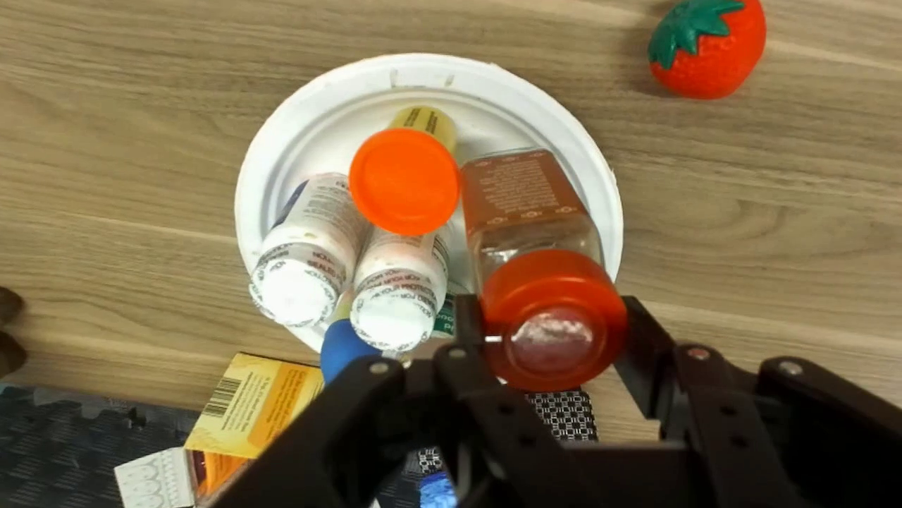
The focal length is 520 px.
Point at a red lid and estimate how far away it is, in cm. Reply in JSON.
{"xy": [552, 304], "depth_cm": 14.2}
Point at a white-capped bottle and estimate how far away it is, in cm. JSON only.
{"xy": [301, 276], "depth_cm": 22.5}
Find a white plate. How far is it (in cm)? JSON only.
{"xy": [509, 117], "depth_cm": 25.5}
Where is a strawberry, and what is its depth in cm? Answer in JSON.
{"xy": [706, 46], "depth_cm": 20.7}
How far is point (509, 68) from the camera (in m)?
0.256
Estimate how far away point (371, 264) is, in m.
0.246
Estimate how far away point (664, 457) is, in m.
0.093
